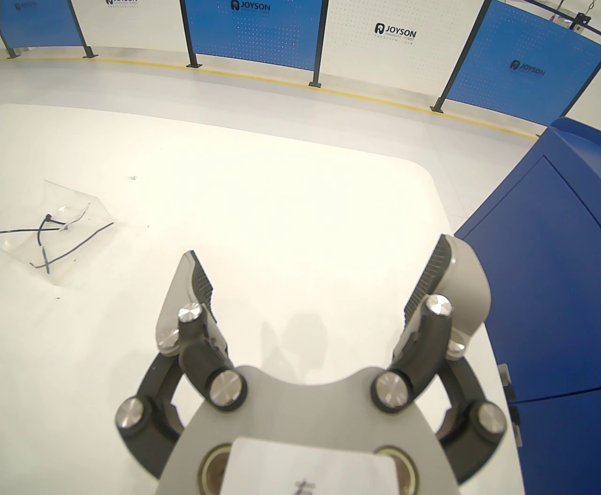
As far as I can tell, the blue cabinet at (x=540, y=281) is 0.8 feet from the camera.
The distance from the camera to point (x=531, y=59) is 6.7 feet.
The range from the camera to point (x=488, y=103) is 8.0 feet.
In camera coordinates, point (x=75, y=281) has a depth of 0.7 feet.
